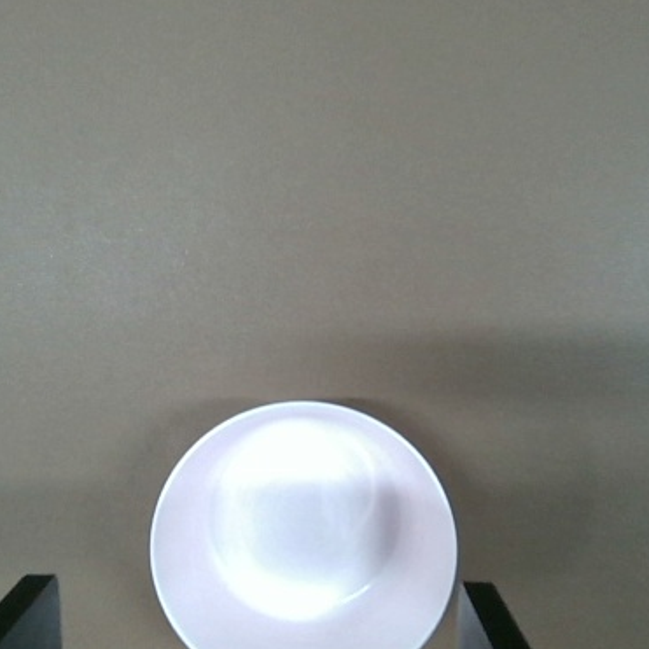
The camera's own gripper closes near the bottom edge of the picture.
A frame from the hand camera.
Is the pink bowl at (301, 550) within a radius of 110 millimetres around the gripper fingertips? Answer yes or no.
No.
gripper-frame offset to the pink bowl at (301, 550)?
Right: 10 millimetres, then down: 34 millimetres, then forward: 139 millimetres.
